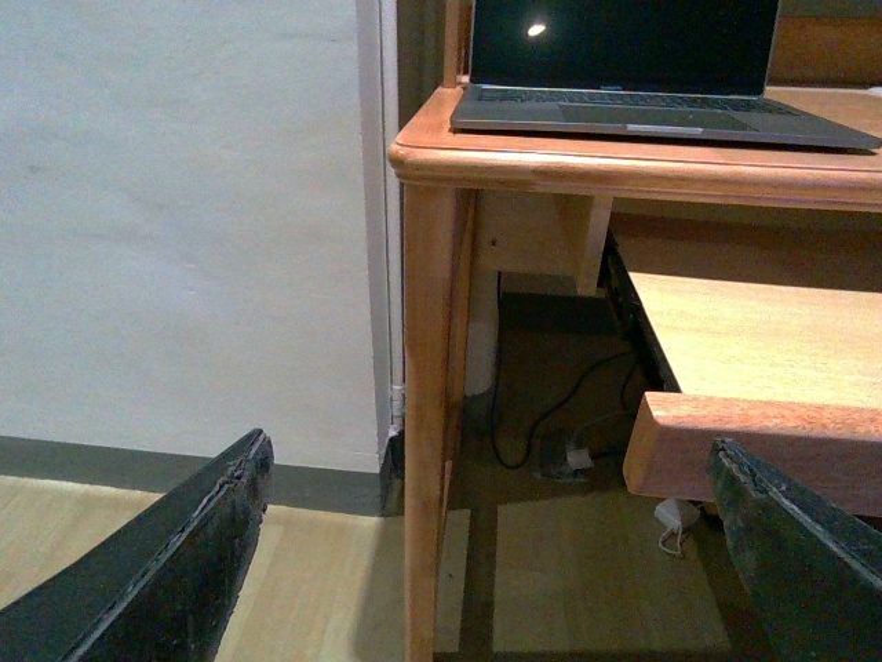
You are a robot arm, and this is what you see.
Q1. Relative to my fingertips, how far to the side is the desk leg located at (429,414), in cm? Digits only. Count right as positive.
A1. -1.8

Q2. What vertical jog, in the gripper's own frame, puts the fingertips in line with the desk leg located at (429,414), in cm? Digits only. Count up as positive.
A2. -23.3

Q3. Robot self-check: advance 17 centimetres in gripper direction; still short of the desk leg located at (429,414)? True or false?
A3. true

